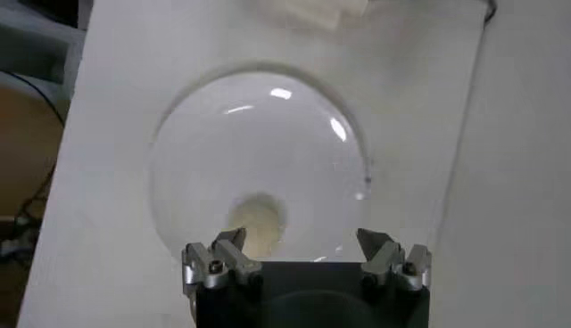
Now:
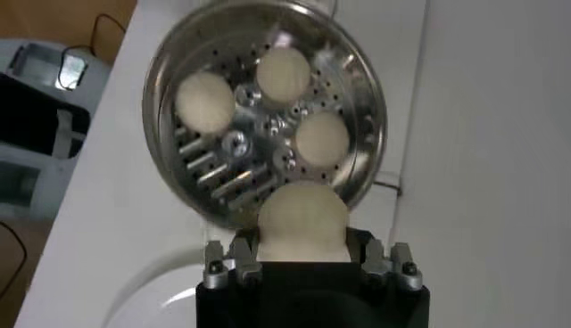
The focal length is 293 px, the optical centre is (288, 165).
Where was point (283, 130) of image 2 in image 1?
out of view
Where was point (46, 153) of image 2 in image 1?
[72, 25]
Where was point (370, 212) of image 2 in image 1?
[452, 39]
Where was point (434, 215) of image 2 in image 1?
[552, 14]
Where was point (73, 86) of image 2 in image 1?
out of view
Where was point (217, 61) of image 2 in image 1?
out of view
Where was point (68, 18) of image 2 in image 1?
out of view
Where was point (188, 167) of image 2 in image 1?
out of view
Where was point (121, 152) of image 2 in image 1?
out of view
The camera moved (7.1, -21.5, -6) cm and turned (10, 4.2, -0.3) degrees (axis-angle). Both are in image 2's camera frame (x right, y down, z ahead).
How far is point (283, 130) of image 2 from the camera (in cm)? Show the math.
Same point in image 1: out of view, so can't triangulate
Depth ~ 41.5 cm
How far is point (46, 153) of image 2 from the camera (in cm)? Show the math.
Same point in image 1: (72, 25)
Lens distortion: small
Without the rotation = (72, 25) rotated by (-10, -4.2, 0.3) degrees = (54, 76)
Parallax in y = 76 - 153 = -77 px
Pixels from centre = 76 - 165 = -89 px
Depth = (focal length * move down - pixels from centre * move ahead) / parallax = (293 * (-21.5) - (-89) * (-6)) / (-77) = (-6299.5 - 534) / (-77) = -6833.5 / (-77) = 88.7 cm
